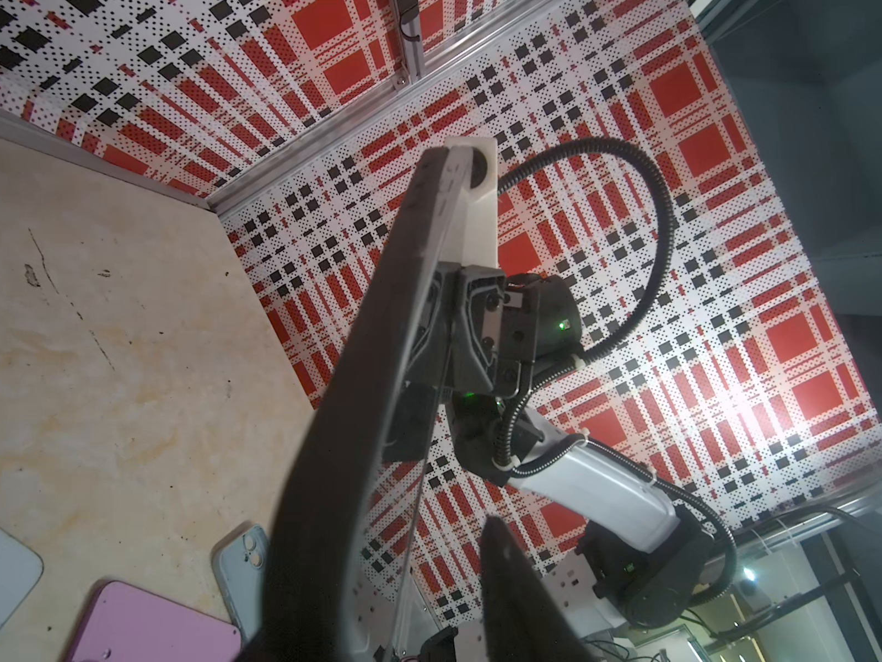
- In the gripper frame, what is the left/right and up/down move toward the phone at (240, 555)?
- left by 7.3 inches and down by 11.7 inches
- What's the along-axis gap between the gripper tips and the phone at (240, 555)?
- around 7.8 inches
